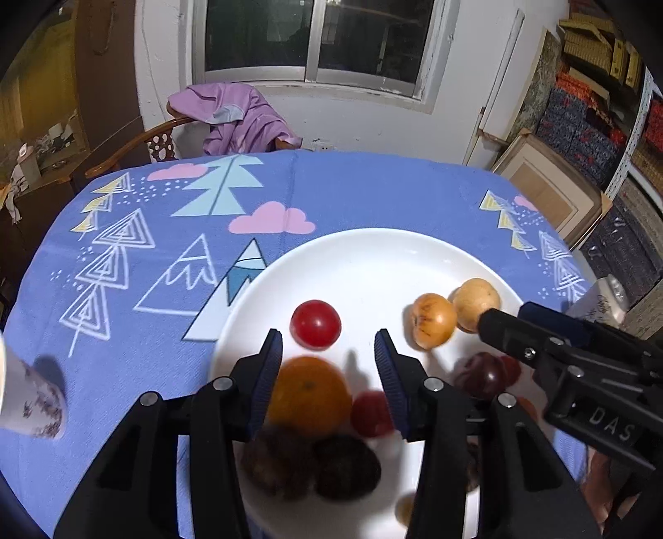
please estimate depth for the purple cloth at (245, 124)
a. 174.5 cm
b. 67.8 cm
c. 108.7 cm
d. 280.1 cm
b
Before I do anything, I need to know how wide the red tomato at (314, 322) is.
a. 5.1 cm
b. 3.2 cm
b
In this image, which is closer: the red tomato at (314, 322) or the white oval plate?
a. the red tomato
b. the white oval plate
a
